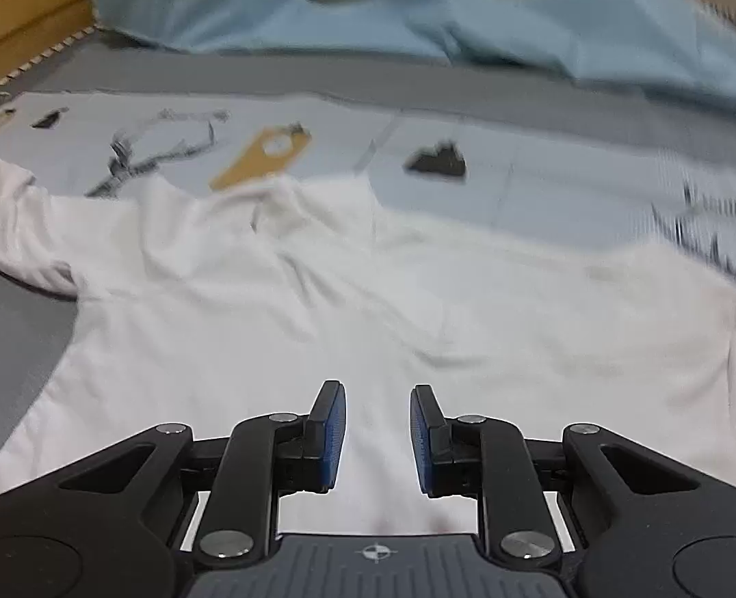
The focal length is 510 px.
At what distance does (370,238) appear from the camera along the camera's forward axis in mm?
388

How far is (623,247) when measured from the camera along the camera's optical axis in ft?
1.18

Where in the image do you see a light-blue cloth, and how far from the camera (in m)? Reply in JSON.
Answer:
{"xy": [383, 16], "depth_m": 0.683}

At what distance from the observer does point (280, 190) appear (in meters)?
0.41

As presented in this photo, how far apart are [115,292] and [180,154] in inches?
8.67

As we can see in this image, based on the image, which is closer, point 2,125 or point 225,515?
point 225,515

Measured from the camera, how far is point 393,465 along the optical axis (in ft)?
0.84

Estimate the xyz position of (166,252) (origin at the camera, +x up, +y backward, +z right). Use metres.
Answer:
(0.037, -0.398, -0.166)

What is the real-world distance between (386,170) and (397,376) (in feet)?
0.75

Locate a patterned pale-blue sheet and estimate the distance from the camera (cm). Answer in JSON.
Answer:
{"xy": [554, 173], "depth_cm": 43.5}

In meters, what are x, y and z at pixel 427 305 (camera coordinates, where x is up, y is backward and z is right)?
(-0.004, -0.334, 0.039)

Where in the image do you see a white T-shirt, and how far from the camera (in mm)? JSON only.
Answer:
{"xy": [349, 296], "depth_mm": 343}

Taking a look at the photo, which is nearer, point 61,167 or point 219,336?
point 219,336

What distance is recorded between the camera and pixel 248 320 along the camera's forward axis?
338 mm

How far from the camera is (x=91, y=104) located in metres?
0.67

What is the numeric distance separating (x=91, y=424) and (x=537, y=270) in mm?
318

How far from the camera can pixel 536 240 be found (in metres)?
0.37

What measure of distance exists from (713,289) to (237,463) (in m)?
0.36

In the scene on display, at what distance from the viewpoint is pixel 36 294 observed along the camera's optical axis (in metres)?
0.38

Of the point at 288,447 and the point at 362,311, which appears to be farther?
the point at 362,311
